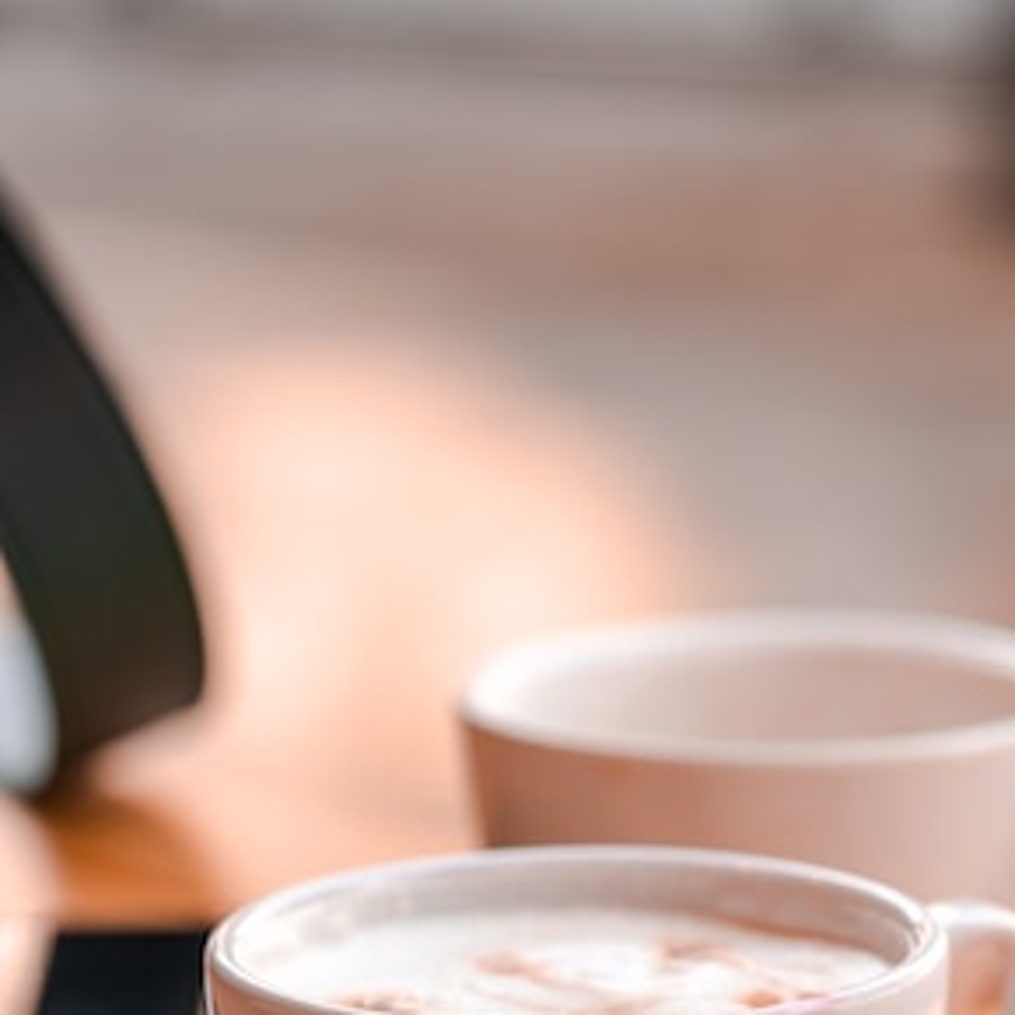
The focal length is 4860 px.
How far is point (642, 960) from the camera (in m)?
0.67
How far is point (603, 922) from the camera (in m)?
0.69
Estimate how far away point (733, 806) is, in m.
0.79
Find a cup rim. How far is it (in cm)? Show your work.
Pixel: (579, 873)
Edge pixels: (208, 943), (943, 929)
Size in the image = √((943 - 208)² + (943 - 929)²) = 735 px
Real size ≈ 10.3 cm
Depth = focal length · real size / size in the image = 4860 · 10.3 / 735 = 68.1 cm
